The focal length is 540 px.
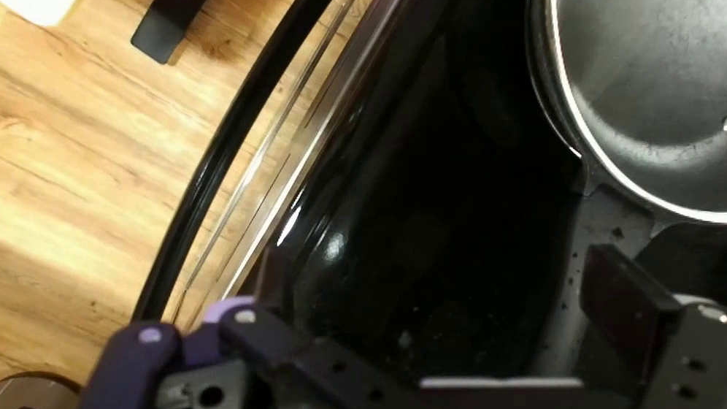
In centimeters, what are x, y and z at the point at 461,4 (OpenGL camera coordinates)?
(5.9, 12.2, -33.1)

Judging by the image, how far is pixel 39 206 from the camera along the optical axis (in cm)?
106.4

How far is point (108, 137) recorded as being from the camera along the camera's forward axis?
1.070m

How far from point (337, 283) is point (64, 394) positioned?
3.443 feet

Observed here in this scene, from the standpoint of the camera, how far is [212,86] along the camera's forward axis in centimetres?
109.7

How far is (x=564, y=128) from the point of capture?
0.983 feet

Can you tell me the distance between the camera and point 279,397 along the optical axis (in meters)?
0.094

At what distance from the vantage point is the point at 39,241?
1074 mm

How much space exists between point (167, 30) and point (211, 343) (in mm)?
1030

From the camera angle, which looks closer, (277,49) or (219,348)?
(219,348)

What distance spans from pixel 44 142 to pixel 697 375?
46.87 inches

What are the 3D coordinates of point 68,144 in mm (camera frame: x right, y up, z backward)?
(-595, 120, -1057)

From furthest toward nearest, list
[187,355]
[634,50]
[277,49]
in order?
[277,49] > [634,50] > [187,355]

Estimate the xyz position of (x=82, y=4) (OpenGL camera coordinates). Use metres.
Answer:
(-0.546, 0.388, -1.027)

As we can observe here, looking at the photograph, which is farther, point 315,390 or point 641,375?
point 641,375

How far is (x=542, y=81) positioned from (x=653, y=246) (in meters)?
0.159

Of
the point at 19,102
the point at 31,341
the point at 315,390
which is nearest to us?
the point at 315,390

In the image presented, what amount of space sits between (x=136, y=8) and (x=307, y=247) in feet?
3.036

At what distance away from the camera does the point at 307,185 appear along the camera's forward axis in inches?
12.77

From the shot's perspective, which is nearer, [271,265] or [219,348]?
[219,348]

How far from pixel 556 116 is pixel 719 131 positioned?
0.354 ft

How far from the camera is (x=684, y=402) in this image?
0.278 feet

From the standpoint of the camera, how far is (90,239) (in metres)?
1.091
